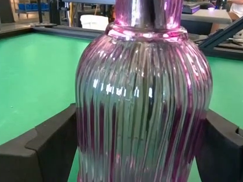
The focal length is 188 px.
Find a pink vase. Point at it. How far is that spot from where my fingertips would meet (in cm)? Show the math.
Where the fingertips would meet: pixel (130, 112), depth ≈ 11.0 cm
Pink vase: pixel (143, 107), depth ≈ 7.2 cm
Ahead = object depth - fingertip depth = 7.2 - 11.0 = -3.8 cm
Right of the fingertips ≈ 0.2 cm
Down from the fingertips ≈ -0.9 cm
Straight-line distance = sqrt(ahead^2 + right^2 + down^2) = sqrt((-3.8)^2 + 0.2^2 + (-0.9)^2) = 3.9 cm
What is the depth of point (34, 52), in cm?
40.2
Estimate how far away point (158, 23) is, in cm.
7.7
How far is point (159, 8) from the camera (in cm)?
7.5
